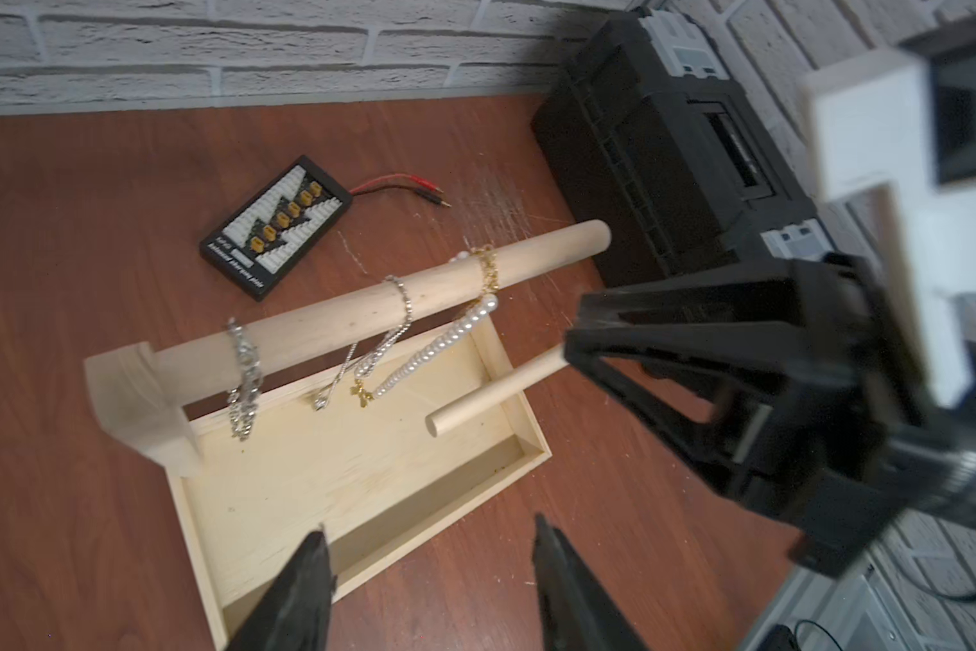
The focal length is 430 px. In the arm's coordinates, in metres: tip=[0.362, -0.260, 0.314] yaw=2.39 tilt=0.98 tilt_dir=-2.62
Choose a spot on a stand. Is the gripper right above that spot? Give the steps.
Stand: pixel (309, 318)
Spot straight below the gripper: (287, 527)
Gap right in the image ≈ -0.027 m (measured parallel to the ground, though from here the point appears right of the landing spot)
Gap up in the image ≈ 0.066 m
Image right, in the arm's axes = (cos(yaw), sin(yaw)) = (cos(2.39), sin(2.39)) = (-0.731, 0.683)
Image up, in the arm's axes = (-sin(yaw), cos(yaw)) = (-0.683, -0.731)
Move = gap right × image right + gap up × image up = -0.027 × (-0.731, 0.683) + 0.066 × (-0.683, -0.731) = (-0.025, -0.067) m
Goal = tip + move = (0.362, -0.260) + (-0.025, -0.067) = (0.337, -0.327) m
Distance to move = √((-0.025)² + (-0.067)²) = 0.072 m
Lined up (within 0.02 m)? 0.072 ≥ 0.02, so no
